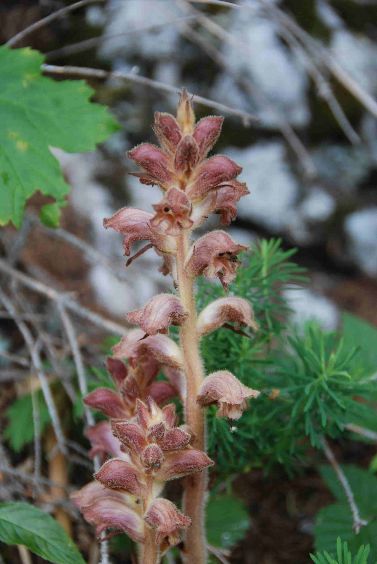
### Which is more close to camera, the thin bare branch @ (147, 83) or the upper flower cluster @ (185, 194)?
It looks like the upper flower cluster is nearer.

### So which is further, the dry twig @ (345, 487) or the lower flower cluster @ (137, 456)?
The more distant is the dry twig.

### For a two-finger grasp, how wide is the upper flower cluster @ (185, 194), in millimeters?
45 mm wide.

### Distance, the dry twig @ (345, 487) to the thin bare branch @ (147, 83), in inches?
About 7.1 in.

